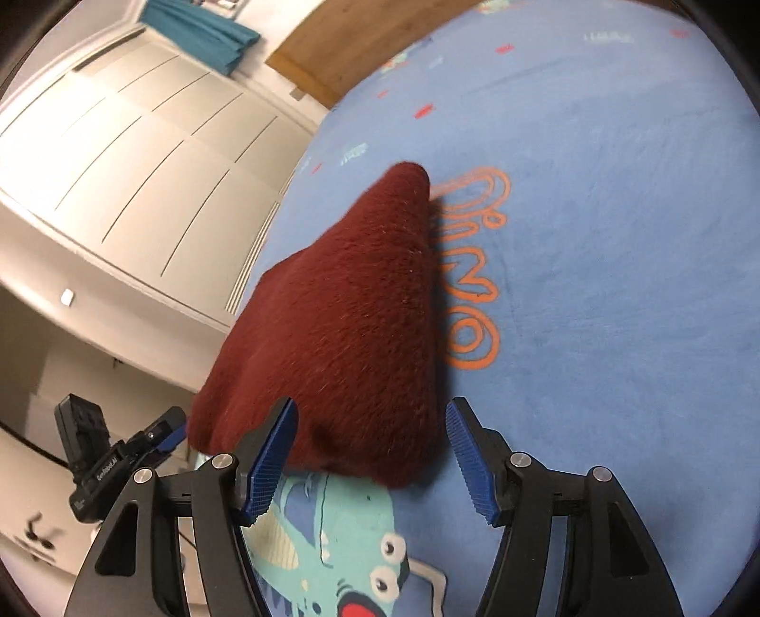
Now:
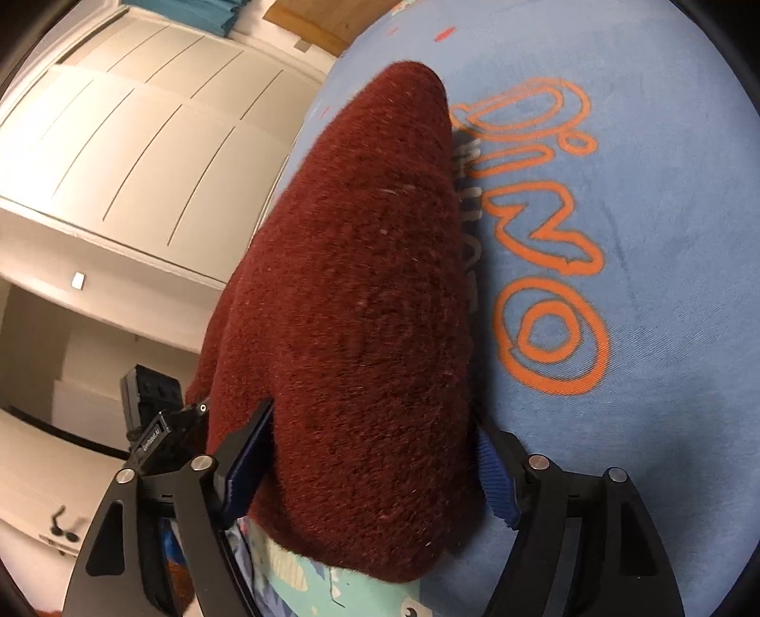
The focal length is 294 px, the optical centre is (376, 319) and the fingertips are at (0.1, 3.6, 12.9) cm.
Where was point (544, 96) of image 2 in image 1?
[482, 182]
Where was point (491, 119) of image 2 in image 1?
[445, 200]
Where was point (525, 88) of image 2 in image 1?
[471, 175]
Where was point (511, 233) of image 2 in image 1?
[447, 280]
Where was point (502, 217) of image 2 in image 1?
[443, 270]
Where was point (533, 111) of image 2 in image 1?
[472, 195]
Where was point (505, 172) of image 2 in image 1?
[448, 240]
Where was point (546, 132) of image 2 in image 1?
[476, 212]
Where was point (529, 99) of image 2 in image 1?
[472, 184]
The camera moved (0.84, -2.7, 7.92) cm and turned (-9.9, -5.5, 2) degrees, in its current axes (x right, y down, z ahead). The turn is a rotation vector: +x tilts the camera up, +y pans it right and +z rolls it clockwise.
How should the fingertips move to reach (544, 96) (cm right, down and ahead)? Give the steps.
Same point in image 1: (482, 182)
Lens distortion: too large to triangulate
Estimated depth ≈ 11.6 cm
Right of the camera ≈ 10.2 cm
Down from the camera ≈ -13.6 cm
Offset = (right, down, depth) − fingertips = (10.2, -13.6, 11.6) − (0.1, 3.6, 12.9) = (10.1, -17.2, -1.3) cm
If I closed now, would that point be between the fingertips? no
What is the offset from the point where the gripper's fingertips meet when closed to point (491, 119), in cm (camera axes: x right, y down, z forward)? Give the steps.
Same point in image 1: (445, 200)
Lens distortion: too large to triangulate
Estimated depth ≈ 14.7 cm
Right of the camera ≈ 7.5 cm
Down from the camera ≈ -13.0 cm
Offset = (right, down, depth) − fingertips = (7.5, -13.0, 14.7) − (0.1, 3.6, 12.9) = (7.4, -16.6, 1.8) cm
If I closed now, would that point be between the fingertips? no
